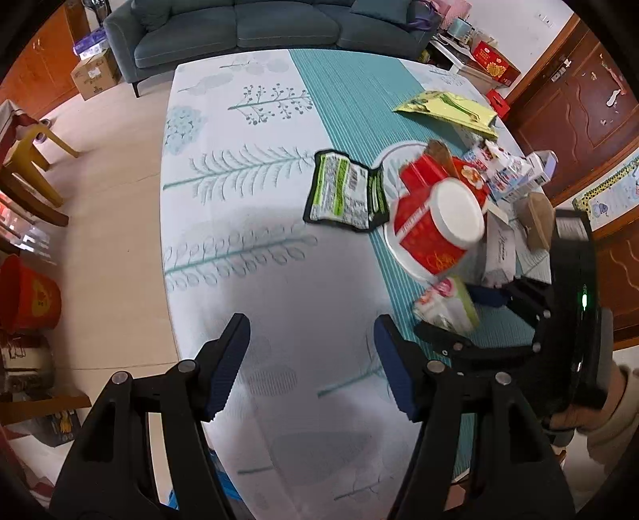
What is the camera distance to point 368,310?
20.2 centimetres

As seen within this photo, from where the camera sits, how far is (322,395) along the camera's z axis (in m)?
0.175

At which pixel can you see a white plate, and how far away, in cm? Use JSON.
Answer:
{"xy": [403, 256], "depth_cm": 21.5}

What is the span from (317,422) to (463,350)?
4.99 inches

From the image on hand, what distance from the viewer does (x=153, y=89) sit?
1.078m

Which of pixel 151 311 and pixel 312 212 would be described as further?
pixel 151 311

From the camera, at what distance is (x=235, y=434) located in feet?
0.497

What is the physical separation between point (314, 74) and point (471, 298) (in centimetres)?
35.3

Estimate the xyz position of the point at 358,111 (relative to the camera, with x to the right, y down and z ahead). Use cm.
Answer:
(5.8, -18.3, 27.9)

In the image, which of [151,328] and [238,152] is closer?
[238,152]

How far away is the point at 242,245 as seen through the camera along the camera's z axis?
7.91 inches

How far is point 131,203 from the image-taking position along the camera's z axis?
86.0 cm

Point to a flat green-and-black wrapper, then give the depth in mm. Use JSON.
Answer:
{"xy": [343, 192], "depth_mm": 231}

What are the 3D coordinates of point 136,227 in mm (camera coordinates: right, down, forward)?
(-747, -106, 838)

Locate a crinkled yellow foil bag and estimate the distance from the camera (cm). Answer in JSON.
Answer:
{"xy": [447, 112], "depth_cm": 25.2}

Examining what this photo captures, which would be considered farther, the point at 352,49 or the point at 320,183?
the point at 352,49

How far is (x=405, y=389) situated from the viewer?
0.069 m

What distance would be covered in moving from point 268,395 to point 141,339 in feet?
2.797

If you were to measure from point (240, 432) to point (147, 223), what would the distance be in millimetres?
984

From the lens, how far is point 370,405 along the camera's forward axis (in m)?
0.177
